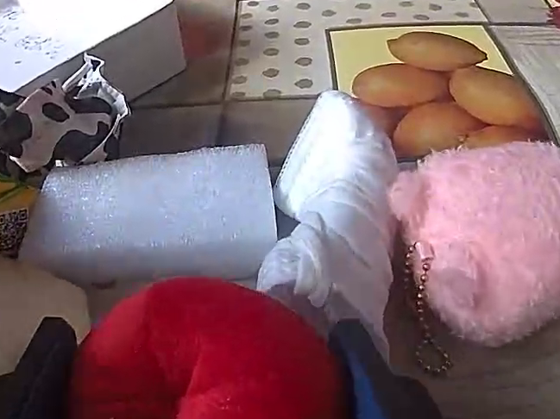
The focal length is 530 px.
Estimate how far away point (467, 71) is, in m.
0.24
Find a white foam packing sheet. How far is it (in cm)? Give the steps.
Location: (147, 218)
Opposite edges: (30, 228), (273, 210)
Size in the image = sqrt((273 - 30)^2 + (228 - 210)^2) = 244 px
True size: about 8.7 cm
Depth = focal length * true size / size in the image = 530 * 8.7 / 244 = 18.9 cm
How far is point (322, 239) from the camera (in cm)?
13.3
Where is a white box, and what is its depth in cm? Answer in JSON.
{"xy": [18, 24], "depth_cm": 38.3}
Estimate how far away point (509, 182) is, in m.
0.13
